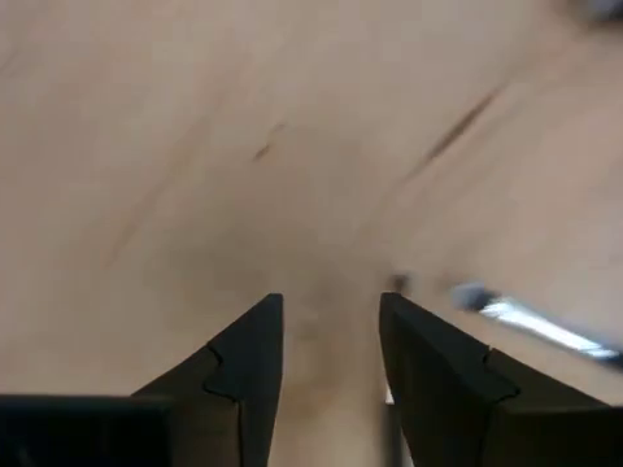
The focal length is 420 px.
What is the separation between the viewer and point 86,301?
0.368ft

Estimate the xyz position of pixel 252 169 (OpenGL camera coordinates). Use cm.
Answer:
(-1.7, 1.8, -11.7)

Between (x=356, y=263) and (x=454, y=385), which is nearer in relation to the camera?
(x=454, y=385)

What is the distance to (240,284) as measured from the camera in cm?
12.1

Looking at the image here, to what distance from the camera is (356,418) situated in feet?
0.45

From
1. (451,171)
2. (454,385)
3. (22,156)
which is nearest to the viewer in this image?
(454,385)

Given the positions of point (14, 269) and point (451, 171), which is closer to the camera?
point (14, 269)

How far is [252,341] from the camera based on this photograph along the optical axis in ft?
0.27

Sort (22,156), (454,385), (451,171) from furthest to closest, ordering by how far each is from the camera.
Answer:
(451,171) → (22,156) → (454,385)

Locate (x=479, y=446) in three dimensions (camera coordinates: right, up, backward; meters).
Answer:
(0.024, -0.031, -0.062)

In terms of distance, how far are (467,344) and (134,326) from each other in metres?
0.09

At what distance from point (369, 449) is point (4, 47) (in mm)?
156

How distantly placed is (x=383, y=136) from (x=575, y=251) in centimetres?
7.6

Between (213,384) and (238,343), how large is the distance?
1.4cm

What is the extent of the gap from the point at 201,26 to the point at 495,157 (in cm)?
9.3

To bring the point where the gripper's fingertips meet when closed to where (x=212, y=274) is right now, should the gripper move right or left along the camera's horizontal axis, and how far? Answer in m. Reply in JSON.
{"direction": "left", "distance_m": 0.030}

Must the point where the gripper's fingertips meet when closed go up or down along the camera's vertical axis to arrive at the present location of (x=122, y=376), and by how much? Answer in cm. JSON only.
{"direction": "down", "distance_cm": 2.1}

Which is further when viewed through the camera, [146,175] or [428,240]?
[428,240]

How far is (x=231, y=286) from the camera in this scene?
121mm

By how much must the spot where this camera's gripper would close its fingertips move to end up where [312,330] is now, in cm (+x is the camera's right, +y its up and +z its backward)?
(-0.2, -0.9, -1.8)

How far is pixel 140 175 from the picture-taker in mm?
110

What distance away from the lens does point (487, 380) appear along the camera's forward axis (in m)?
0.06

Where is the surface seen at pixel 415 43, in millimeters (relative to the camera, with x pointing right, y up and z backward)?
(29, 54, -121)

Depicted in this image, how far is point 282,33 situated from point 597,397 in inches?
6.37

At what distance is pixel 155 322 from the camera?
11.7 centimetres

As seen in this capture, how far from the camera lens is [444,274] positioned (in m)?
0.14

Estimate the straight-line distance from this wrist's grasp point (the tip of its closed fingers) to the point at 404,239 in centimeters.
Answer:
3.8
